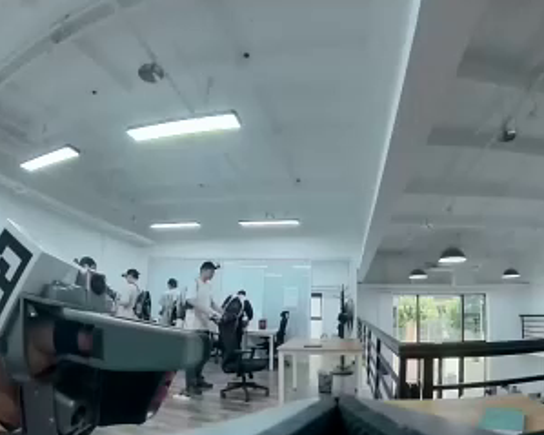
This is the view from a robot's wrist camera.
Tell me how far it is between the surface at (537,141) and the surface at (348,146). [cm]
approx. 306 centimetres
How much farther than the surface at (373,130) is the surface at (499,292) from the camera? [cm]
approx. 128 centimetres
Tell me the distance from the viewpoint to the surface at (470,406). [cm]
approx. 83 centimetres
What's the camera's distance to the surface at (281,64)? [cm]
approx. 286 centimetres
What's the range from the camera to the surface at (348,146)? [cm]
approx. 411 centimetres
